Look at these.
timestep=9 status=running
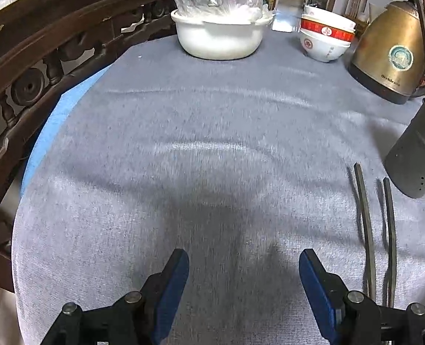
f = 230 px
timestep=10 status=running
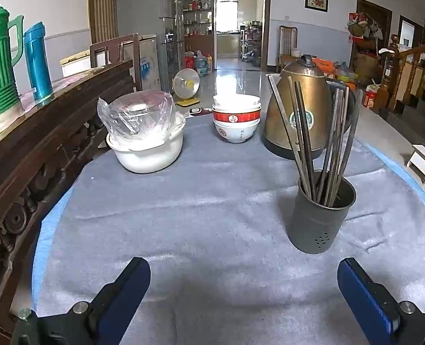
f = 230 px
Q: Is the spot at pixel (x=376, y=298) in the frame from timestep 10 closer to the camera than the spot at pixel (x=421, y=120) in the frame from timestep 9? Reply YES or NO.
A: YES
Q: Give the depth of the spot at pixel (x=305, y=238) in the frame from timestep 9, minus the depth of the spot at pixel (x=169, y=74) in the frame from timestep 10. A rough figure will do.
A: -2634 millimeters
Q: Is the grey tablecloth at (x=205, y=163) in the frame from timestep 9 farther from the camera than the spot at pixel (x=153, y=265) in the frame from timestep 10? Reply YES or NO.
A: NO
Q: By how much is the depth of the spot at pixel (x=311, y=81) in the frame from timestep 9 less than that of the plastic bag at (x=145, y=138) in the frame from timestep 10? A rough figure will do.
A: 85 millimeters
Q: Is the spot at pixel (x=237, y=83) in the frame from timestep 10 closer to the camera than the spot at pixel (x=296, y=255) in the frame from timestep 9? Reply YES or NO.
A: NO
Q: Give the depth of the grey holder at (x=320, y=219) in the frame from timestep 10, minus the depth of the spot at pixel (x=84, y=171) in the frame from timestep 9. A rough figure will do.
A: 44 millimeters
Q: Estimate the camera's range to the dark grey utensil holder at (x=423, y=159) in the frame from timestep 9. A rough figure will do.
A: about 160 millimeters
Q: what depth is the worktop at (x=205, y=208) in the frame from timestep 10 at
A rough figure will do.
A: about 391 millimeters
